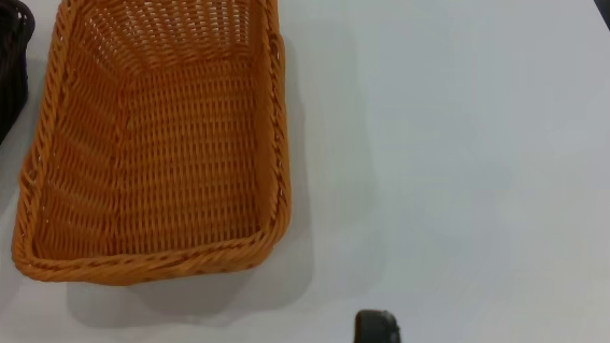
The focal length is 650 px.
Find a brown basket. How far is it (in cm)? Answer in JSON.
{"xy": [155, 171], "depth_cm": 59.3}
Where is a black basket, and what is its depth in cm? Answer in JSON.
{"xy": [0, 20], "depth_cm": 64.5}
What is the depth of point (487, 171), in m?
0.56
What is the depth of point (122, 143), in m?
0.62
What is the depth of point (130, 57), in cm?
66.7
